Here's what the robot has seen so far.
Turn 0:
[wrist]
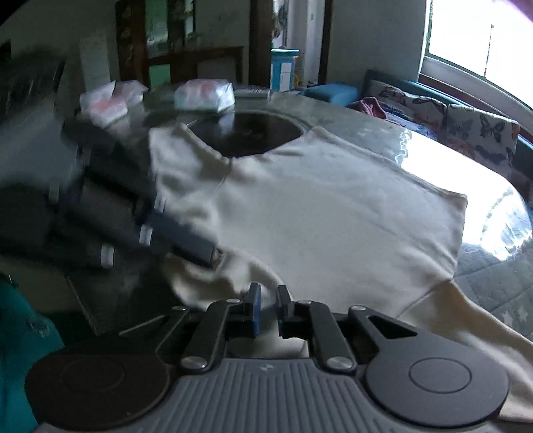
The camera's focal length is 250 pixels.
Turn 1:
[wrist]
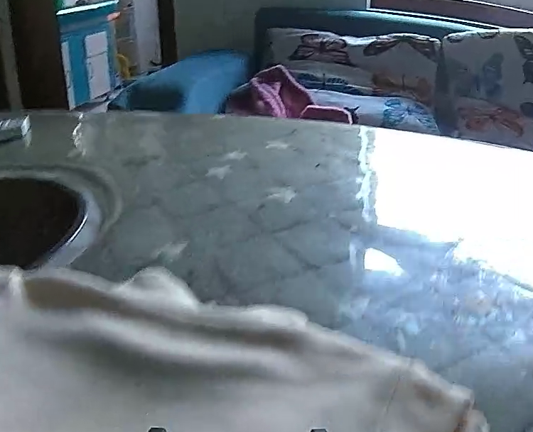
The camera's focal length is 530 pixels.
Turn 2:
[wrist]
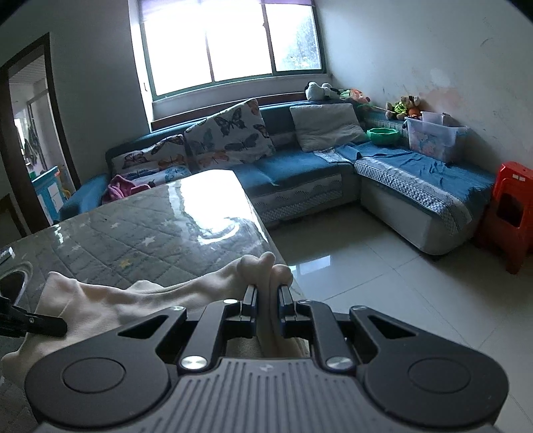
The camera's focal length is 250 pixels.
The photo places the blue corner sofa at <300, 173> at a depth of 148.3 cm.
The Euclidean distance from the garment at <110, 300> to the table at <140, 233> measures 23.6 cm.
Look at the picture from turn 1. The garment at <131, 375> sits 21.2 cm from the camera.
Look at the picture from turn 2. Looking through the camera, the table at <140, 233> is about 40.1 cm away.
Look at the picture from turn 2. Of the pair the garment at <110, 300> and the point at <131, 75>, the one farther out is the point at <131, 75>.
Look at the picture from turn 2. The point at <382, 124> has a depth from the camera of 185.5 cm.
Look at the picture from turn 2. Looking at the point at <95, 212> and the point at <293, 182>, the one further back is the point at <293, 182>.
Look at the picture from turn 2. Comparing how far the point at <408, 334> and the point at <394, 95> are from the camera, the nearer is the point at <408, 334>.
